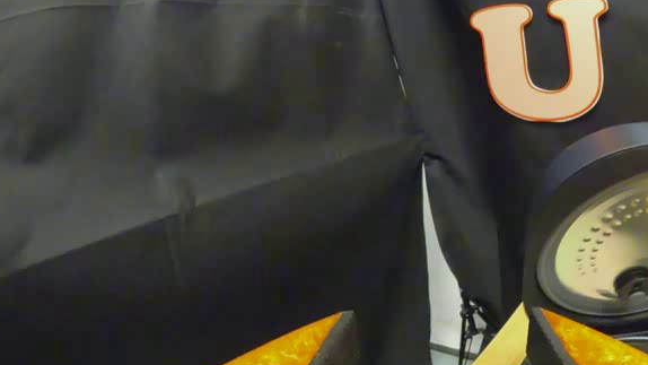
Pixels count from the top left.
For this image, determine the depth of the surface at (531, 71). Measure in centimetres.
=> 68.8
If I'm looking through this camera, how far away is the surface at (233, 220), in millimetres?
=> 639
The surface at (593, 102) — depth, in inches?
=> 22.8
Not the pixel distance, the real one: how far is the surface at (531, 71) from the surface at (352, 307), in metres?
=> 0.810
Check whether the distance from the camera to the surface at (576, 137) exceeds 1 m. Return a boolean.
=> False
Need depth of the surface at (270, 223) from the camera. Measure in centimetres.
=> 69.0
